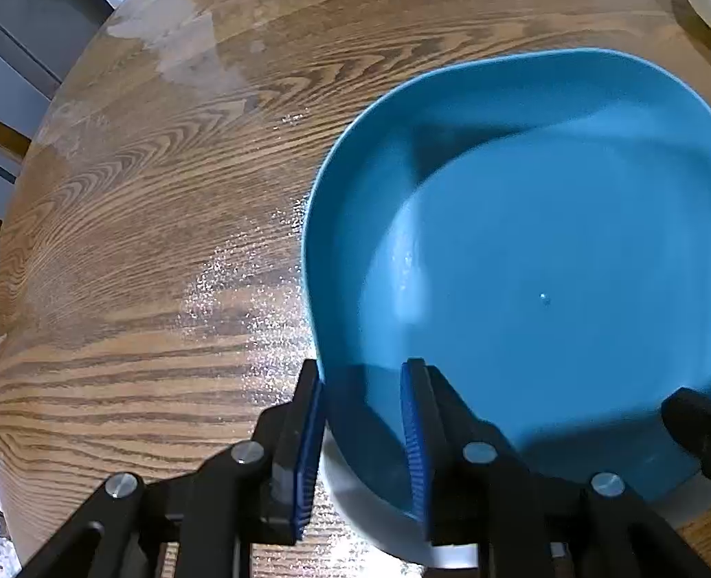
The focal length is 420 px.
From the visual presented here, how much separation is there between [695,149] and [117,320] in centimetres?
25.3

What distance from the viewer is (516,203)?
0.113 meters

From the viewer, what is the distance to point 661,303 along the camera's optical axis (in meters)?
0.100

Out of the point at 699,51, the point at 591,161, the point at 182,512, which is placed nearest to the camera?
the point at 182,512

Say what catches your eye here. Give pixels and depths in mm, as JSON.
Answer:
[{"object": "blue squarish plate", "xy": [540, 245], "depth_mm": 112}, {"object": "round wooden table", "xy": [176, 203], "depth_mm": 207}]

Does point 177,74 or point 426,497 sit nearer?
point 426,497

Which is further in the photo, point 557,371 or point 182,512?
point 557,371

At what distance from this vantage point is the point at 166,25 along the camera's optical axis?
294 millimetres

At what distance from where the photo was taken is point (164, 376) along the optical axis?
176mm

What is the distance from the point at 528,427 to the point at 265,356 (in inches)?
4.00

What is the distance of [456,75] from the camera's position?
0.099 meters

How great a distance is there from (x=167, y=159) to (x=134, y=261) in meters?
0.064

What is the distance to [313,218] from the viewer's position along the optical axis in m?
0.111

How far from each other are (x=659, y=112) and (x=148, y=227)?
233 mm

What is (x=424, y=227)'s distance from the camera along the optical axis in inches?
4.74

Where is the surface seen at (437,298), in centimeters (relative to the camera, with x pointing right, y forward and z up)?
(2.4, 12.0, -0.3)

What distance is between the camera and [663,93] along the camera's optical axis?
0.082 meters

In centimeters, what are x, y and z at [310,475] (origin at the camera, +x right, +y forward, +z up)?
(-1.0, 8.2, -3.9)
